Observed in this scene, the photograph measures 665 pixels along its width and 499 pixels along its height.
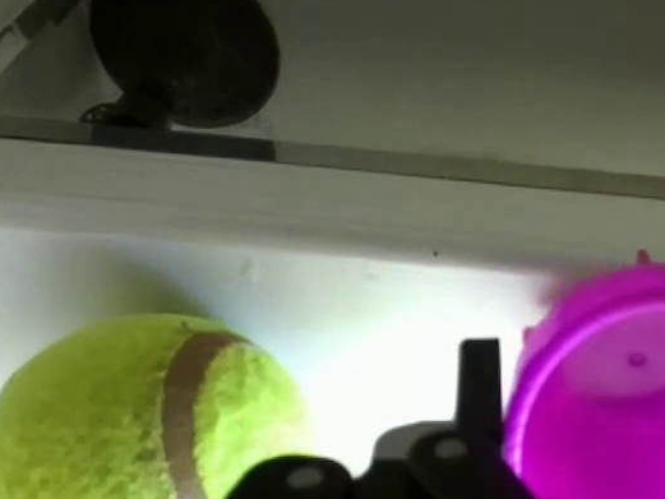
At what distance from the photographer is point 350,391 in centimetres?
21.4

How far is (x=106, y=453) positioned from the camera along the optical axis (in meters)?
0.16

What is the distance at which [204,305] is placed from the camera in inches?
8.07

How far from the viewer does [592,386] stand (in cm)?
19.3

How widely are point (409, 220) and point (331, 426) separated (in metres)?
0.06

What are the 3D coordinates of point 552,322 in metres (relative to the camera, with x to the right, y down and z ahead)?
(0.039, 0.013, 0.164)

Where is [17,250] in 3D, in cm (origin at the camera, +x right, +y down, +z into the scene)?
(-6.3, 0.0, 20.6)

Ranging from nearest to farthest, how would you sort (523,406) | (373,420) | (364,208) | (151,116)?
(523,406) → (364,208) → (373,420) → (151,116)

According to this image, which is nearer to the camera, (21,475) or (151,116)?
(21,475)

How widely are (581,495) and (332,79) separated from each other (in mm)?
330

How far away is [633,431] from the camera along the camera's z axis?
190mm

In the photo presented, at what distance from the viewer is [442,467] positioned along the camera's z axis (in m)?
0.12

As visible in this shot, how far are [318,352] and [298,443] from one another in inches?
1.10

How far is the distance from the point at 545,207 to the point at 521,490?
9.9cm

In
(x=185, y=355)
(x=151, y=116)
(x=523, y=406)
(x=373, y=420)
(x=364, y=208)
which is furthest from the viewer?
(x=151, y=116)

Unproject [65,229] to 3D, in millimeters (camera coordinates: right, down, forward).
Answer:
(-52, -4, 200)

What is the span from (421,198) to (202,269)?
0.158 feet

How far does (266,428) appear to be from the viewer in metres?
0.18

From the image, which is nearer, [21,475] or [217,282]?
[21,475]

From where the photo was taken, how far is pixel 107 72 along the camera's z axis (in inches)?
18.54

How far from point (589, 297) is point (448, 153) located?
335 millimetres

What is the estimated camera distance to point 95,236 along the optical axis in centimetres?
19.9
